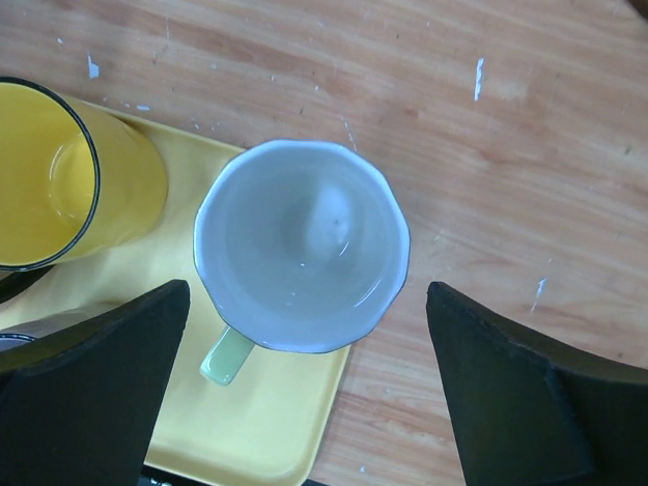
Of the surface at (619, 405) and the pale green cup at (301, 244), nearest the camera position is the surface at (619, 405).
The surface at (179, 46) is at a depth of 26 centimeters.
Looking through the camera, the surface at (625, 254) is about 26 centimeters away.
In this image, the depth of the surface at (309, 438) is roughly 27 centimeters.
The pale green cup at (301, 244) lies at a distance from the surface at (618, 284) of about 21 centimeters.
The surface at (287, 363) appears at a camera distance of 27 centimeters.
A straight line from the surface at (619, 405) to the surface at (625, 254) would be 26 centimeters long.
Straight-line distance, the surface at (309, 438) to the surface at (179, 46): 28 centimeters.
